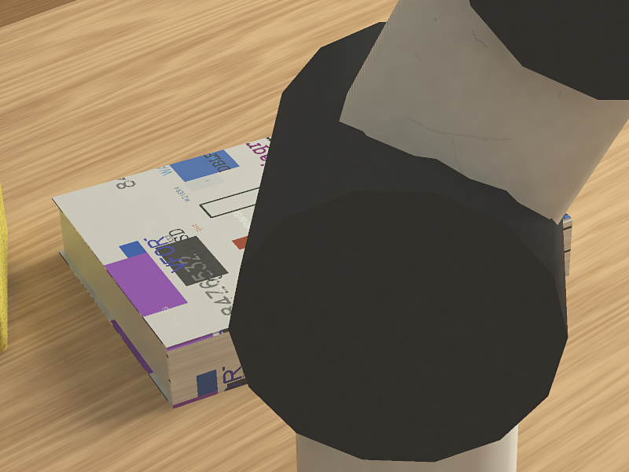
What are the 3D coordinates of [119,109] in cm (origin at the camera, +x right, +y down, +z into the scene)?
(-9.7, -6.3, 85.1)

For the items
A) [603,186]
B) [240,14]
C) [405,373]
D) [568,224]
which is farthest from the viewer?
[240,14]

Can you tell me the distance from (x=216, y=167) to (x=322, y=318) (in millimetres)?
351

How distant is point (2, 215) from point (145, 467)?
0.16 m

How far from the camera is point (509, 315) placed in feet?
1.30

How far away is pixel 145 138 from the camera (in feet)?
2.71

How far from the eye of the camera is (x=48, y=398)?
0.66 meters

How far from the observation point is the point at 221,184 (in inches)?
28.86

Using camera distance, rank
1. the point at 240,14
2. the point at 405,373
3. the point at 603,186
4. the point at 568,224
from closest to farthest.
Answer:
1. the point at 405,373
2. the point at 568,224
3. the point at 603,186
4. the point at 240,14

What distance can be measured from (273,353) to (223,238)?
29.2cm

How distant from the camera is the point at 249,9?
944 millimetres

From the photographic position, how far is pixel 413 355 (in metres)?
0.40

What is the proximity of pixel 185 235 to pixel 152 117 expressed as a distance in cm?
15.7

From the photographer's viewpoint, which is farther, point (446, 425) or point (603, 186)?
point (603, 186)

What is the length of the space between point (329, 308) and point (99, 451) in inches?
9.97

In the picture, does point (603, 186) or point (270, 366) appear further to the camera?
point (603, 186)

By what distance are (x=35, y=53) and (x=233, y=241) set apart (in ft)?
0.85

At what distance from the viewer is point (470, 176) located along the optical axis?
1.281 feet

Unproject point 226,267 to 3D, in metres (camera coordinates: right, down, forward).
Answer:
(-0.035, 0.013, 0.679)

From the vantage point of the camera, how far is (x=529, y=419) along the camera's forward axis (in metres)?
0.64

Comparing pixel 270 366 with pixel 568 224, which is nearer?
pixel 270 366

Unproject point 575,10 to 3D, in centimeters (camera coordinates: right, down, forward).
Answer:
(5.4, -4.6, 35.2)

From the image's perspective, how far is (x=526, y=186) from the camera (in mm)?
393
